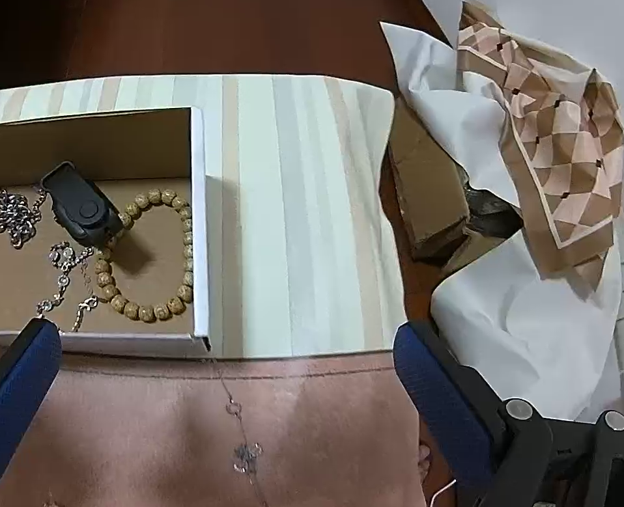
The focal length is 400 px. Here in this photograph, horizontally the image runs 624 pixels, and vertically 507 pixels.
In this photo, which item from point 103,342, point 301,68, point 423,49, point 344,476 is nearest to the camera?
point 103,342

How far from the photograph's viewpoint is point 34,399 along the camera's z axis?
3.07 inches

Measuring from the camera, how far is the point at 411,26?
1.053 metres

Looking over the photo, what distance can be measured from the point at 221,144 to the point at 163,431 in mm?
194

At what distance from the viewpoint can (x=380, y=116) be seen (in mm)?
348

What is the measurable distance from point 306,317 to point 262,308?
0.088 ft

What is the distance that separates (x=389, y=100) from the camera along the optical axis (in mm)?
363

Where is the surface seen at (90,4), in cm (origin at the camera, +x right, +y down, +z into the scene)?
(-61.0, -71.5, 85.9)

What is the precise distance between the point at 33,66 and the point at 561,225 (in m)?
1.181

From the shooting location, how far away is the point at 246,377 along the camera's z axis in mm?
222

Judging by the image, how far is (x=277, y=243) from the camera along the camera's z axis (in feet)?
0.830

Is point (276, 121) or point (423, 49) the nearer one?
point (276, 121)

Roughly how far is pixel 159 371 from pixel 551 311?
606 millimetres

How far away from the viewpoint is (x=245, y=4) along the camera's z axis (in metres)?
0.951

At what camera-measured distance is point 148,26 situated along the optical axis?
0.861 meters

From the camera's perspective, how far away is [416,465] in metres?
0.233

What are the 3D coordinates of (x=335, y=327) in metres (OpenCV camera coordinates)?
(0.015, 0.045, 0.242)

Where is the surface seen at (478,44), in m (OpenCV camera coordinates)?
(0.338, -0.376, 0.645)

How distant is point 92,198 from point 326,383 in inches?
6.56

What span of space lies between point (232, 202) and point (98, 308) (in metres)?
0.110

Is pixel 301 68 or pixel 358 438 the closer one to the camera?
pixel 358 438

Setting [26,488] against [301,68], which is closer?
[26,488]

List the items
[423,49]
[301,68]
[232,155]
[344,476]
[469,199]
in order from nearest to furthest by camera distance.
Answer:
[344,476] → [232,155] → [469,199] → [423,49] → [301,68]
